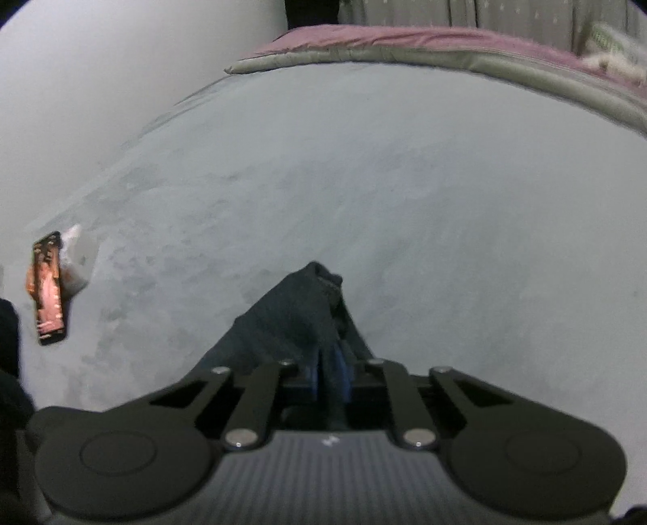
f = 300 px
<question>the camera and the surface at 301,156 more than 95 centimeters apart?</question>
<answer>No.</answer>
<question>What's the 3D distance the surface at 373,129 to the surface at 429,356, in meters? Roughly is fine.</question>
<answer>0.38 meters.</answer>
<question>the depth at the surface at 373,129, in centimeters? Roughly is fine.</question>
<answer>44 centimeters.</answer>
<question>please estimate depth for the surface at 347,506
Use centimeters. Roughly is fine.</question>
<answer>4 centimeters.</answer>
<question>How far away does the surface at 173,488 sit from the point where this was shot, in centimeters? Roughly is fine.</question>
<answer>4 centimeters.</answer>
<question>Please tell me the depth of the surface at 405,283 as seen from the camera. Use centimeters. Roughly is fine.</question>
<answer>25 centimeters.</answer>
